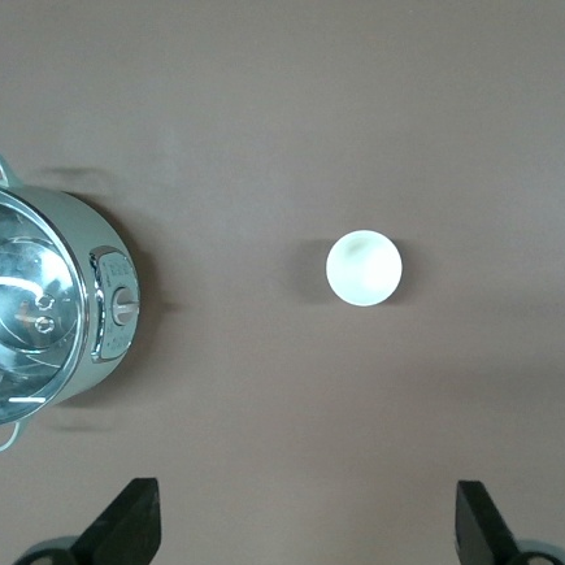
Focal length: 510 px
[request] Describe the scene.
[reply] A pale appliance with a clear lid, side handles and a dial sits at the left, partly out of view. A round white object, which looks like a cup, stands alone on a plain grey-brown surface. Two dark gripper fingers show at the bottom corners.
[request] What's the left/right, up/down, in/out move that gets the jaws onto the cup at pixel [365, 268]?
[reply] Estimate: 4 cm right, 8 cm up and 38 cm forward.
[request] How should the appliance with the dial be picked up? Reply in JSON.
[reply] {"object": "appliance with a dial", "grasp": "side handles", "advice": "Keep it level, avoid pressing the dial, and check that it is cool and unplugged first."}
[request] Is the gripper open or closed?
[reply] The gripper is open, with its fingers wide apart.
